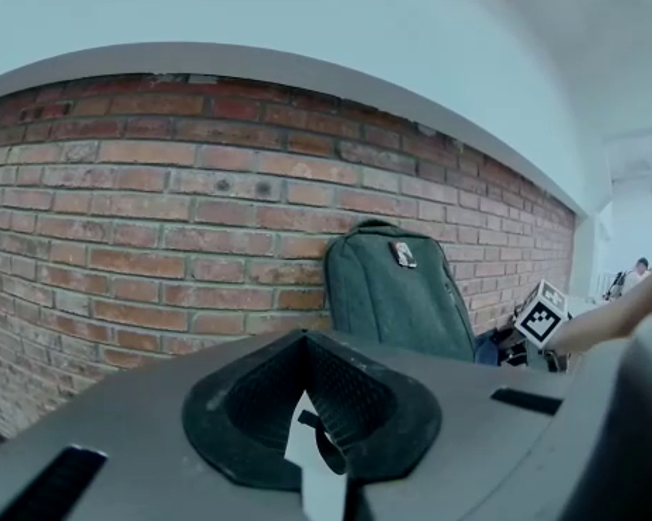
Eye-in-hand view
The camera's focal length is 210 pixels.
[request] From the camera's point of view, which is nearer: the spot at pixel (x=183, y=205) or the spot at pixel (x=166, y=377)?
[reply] spot at pixel (x=166, y=377)
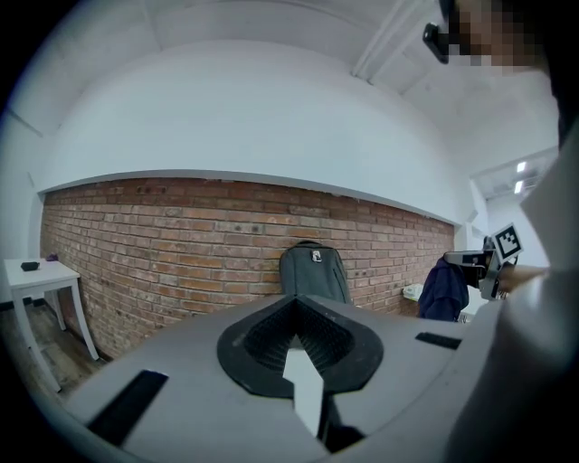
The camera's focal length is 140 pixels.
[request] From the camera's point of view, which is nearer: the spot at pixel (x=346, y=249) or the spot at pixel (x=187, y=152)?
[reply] spot at pixel (x=187, y=152)
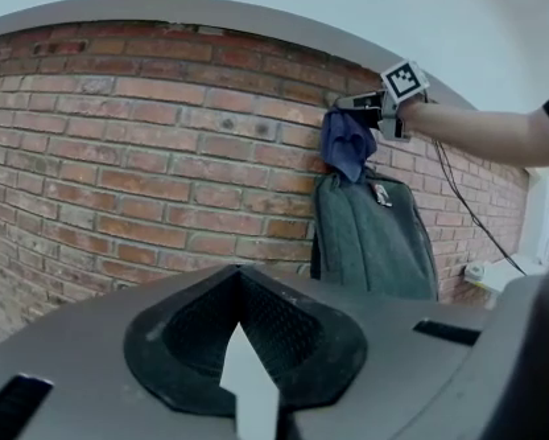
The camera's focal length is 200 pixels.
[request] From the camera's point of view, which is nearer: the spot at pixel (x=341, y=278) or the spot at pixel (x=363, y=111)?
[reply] spot at pixel (x=341, y=278)
